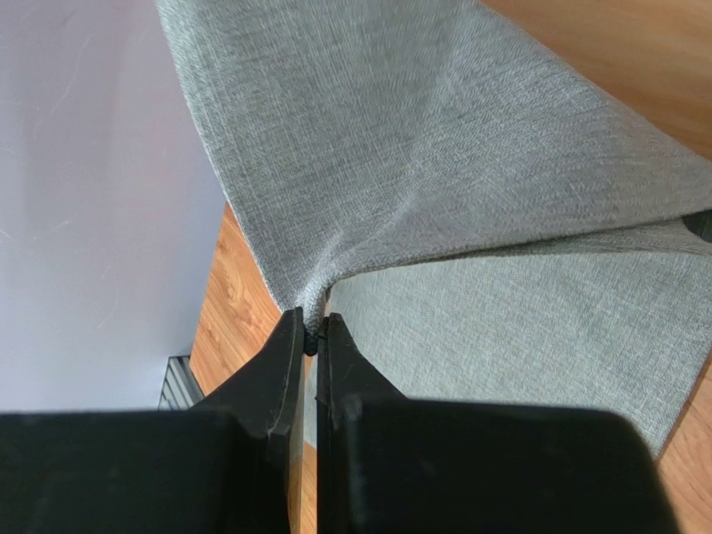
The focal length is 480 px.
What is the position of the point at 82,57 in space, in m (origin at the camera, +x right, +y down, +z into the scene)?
(-0.286, -0.220, 0.471)

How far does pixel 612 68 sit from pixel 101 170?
51.7 centimetres

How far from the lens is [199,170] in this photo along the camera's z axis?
606mm

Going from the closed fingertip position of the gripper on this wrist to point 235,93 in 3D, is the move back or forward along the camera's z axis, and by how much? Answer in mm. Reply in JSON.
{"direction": "forward", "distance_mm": 56}

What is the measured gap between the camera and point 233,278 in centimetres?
57.6

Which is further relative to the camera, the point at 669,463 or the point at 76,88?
the point at 76,88

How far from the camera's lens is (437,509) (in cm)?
3.0

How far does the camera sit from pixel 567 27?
0.885 ft

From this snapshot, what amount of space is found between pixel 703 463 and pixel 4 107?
24.21 inches

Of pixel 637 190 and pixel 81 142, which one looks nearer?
pixel 637 190

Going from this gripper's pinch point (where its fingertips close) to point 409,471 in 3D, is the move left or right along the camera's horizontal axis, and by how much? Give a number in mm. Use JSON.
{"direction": "right", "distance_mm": 19}

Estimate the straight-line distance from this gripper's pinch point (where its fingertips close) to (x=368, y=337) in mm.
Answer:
238

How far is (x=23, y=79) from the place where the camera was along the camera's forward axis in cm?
45.1

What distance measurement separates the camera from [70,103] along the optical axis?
48.5cm

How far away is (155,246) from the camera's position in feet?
2.063

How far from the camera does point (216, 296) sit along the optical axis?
61.0 centimetres

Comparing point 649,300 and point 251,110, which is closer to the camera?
point 251,110

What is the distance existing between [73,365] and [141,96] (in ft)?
1.304

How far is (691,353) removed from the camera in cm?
22.8

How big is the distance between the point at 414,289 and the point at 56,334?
527 millimetres

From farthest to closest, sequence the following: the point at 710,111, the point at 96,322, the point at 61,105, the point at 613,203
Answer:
1. the point at 96,322
2. the point at 61,105
3. the point at 710,111
4. the point at 613,203

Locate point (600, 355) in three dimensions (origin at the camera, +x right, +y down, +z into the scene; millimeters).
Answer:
(124, 45, 255)

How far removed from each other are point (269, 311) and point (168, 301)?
25.6 cm

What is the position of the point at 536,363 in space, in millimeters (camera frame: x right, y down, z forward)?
(101, 55, 280)

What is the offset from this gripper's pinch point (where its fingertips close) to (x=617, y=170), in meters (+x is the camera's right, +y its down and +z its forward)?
(0.124, -0.057, 0.060)

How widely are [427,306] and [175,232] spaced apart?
42.5 cm

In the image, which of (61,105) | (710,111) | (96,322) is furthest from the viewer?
(96,322)
